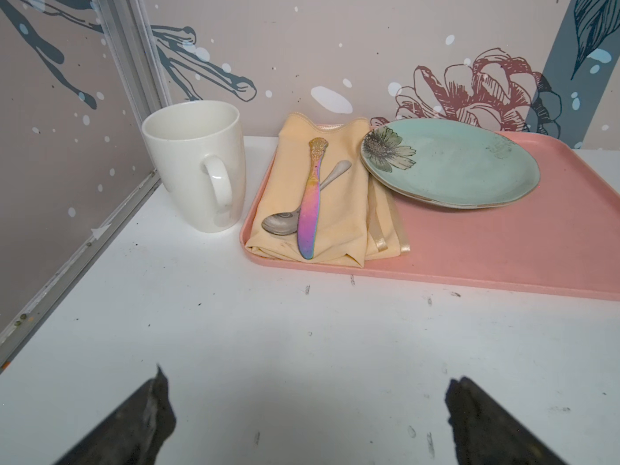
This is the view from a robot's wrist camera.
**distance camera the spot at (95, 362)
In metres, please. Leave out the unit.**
0.208

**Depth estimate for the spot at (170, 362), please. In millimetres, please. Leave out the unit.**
207

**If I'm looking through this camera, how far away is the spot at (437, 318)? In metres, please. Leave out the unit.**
0.230

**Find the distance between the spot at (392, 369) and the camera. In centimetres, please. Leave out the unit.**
20.4

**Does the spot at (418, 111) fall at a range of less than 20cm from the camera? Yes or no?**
no

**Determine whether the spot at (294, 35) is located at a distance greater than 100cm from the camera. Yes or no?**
no

